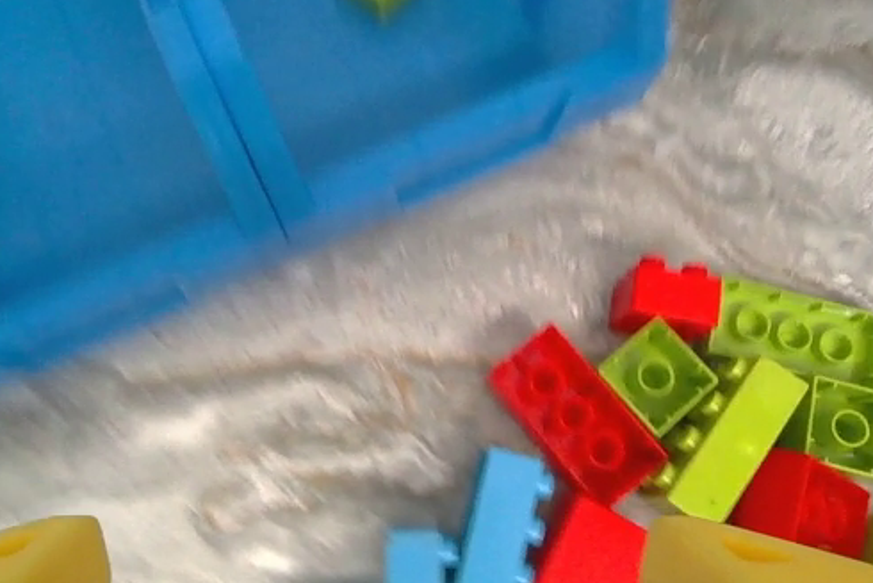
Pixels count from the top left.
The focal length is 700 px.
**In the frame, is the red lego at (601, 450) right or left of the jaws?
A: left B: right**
B

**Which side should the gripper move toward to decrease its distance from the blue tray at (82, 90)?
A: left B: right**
A

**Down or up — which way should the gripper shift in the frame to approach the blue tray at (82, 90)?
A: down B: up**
B

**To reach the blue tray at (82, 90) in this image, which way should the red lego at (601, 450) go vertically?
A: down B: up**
B

